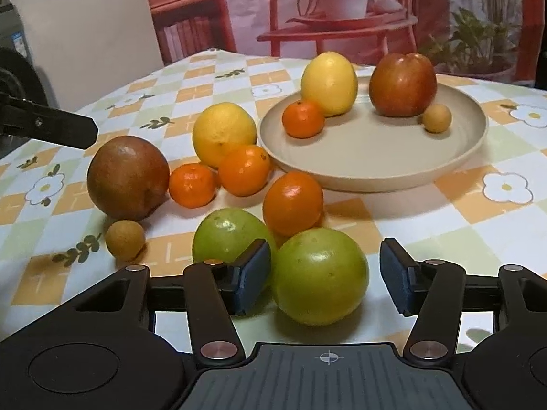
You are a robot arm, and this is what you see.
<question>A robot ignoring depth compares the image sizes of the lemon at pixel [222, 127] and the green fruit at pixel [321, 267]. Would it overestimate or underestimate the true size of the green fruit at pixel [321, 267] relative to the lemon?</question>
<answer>Overestimate</answer>
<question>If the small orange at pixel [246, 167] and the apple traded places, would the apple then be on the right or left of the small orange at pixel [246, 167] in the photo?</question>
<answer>Left</answer>
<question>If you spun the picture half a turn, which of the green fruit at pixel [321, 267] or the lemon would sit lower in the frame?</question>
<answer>The lemon</answer>
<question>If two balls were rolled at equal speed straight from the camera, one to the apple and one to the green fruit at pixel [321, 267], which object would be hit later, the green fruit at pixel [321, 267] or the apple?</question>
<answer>The apple</answer>
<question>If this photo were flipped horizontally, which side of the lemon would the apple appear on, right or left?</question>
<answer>Left</answer>
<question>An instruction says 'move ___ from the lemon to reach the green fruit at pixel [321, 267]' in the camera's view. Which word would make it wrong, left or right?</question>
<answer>Left</answer>
